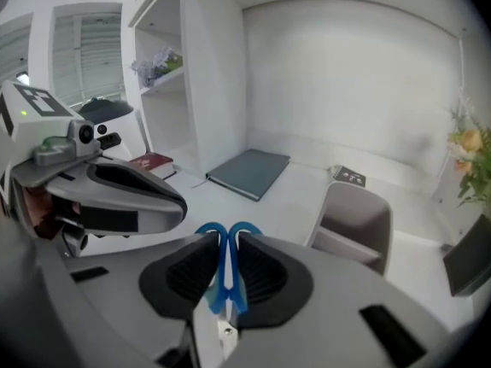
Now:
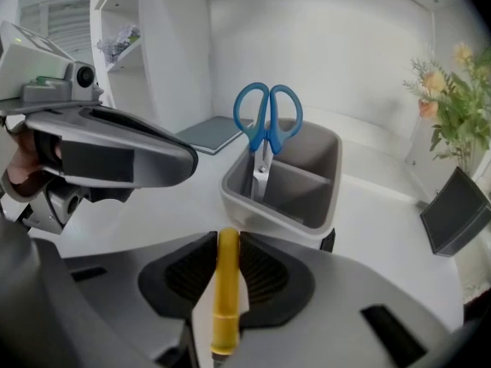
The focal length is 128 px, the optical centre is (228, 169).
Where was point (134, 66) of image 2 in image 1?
[169, 91]
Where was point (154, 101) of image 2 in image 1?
[194, 135]
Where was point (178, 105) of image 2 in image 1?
[216, 138]
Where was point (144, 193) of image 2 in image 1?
hidden
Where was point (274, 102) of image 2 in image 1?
moved
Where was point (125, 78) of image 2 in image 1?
[158, 102]
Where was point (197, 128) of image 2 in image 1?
[234, 162]
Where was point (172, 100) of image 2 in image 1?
[212, 134]
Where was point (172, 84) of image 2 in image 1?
[213, 118]
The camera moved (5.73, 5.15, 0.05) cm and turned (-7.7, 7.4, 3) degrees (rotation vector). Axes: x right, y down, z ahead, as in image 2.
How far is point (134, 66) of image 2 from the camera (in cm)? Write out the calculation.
In image 1: (169, 91)
Lens distortion: too large to triangulate
Depth by eye ≈ 32.3 cm
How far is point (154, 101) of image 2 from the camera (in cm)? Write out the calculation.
In image 1: (194, 135)
Lens distortion: too large to triangulate
Depth by eye ≈ 25.2 cm
